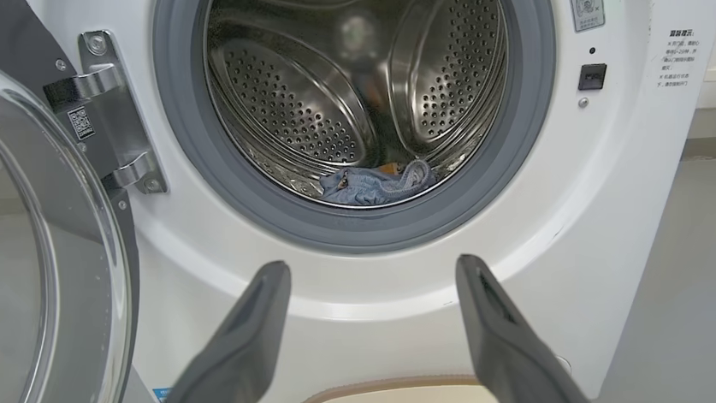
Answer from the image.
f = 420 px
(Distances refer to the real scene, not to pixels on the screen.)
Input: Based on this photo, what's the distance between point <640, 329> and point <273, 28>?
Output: 73.4 cm
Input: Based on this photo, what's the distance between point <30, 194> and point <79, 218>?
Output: 3.4 cm
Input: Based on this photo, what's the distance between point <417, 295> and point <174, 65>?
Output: 30.8 cm
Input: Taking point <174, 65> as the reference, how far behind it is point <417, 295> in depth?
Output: 12.1 cm
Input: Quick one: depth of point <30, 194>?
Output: 22.8 cm
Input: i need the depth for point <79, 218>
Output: 22.2 cm
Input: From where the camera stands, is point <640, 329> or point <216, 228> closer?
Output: point <216, 228>
